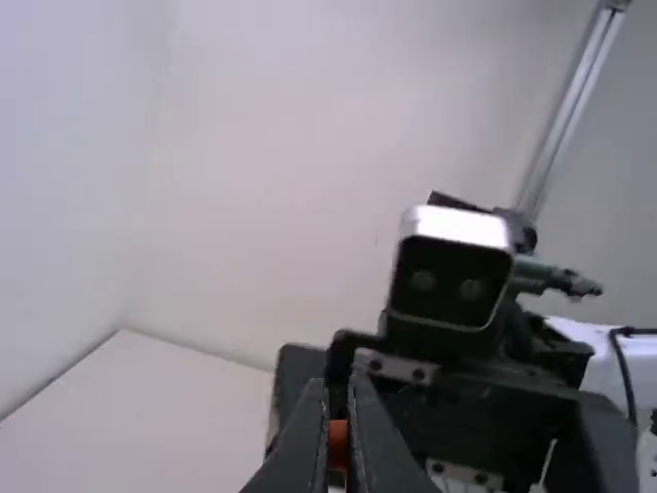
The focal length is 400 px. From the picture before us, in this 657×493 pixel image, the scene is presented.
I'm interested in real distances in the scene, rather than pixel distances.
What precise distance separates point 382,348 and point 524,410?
6.3 centimetres

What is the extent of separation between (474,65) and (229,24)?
0.502 metres

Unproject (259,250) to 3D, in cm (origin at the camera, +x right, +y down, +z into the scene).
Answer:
(-17.5, -0.1, 90.0)

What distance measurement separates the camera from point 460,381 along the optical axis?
0.163m

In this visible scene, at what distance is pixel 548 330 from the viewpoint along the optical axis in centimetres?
30.1

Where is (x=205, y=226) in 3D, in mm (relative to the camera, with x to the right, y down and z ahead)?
(-293, -53, 892)

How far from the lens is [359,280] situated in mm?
907

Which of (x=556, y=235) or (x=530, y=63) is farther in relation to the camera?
(x=556, y=235)

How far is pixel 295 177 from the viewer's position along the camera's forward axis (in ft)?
2.826

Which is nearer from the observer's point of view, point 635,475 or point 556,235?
point 635,475

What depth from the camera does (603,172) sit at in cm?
83.9

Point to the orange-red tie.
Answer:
(335,434)

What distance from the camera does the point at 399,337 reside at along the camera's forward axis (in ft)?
0.594

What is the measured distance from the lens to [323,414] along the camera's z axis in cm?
7.2

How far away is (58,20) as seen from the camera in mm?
530

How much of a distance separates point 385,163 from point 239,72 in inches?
13.98

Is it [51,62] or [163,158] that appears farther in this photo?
[163,158]

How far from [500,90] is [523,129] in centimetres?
9.3
